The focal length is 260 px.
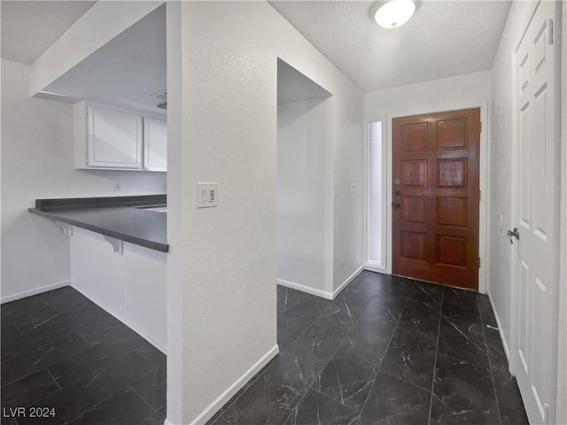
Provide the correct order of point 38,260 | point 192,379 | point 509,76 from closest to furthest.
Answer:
point 192,379 < point 509,76 < point 38,260

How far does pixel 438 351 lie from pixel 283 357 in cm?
109

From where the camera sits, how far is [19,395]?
145 centimetres

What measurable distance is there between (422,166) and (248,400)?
9.57ft

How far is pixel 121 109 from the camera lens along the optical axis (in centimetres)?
308

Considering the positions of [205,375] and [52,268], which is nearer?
[205,375]

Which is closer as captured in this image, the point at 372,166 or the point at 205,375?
the point at 205,375

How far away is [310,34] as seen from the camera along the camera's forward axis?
6.77ft

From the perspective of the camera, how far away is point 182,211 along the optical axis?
117 cm

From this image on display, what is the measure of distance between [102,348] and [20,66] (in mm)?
2803

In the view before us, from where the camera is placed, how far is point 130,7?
1.42m

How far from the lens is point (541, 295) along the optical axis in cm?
110

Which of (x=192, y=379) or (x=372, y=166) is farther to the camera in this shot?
(x=372, y=166)

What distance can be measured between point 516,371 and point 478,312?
95cm

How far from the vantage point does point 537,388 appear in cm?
117

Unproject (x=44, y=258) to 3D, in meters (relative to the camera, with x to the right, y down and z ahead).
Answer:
(-2.54, 0.49, 2.79)

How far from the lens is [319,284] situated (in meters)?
2.78

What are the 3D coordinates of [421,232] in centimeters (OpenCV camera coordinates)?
(166, 24, 316)

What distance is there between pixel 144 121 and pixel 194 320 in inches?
115

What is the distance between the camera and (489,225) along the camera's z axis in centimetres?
270

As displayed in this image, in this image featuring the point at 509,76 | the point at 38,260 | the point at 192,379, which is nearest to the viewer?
the point at 192,379

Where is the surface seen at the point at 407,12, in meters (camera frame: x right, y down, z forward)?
(0.82, -1.32, 1.73)

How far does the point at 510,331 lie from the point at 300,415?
137 cm
